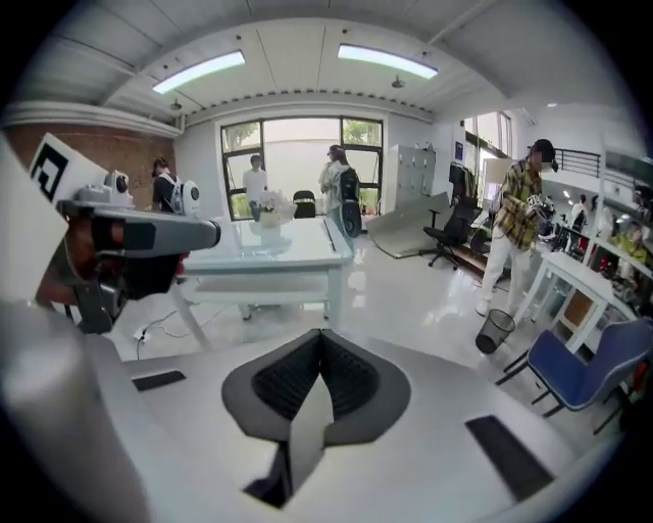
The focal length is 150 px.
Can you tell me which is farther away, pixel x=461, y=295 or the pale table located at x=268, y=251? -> Pixel x=461, y=295 is the more distant one.
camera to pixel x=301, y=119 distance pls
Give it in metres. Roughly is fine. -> The camera is 2.61 metres from pixel x=301, y=119.
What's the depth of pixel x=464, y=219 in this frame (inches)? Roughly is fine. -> I'd estimate 61 inches.
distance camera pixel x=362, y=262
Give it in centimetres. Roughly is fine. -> Depth: 215 centimetres.
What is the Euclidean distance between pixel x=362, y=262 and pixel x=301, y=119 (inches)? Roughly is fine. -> Just about 126 inches.
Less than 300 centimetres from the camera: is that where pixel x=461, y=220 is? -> yes
